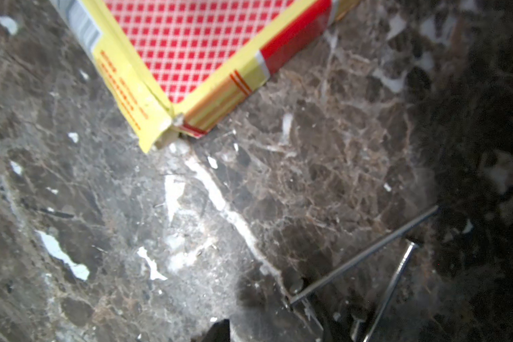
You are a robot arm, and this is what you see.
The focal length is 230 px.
The left/right gap between the gripper fingers and the box seen at (182, 50) measures 3 cm left.
The gripper's vertical error to the box seen at (182, 50), expressed in its own frame, is 9 cm up.
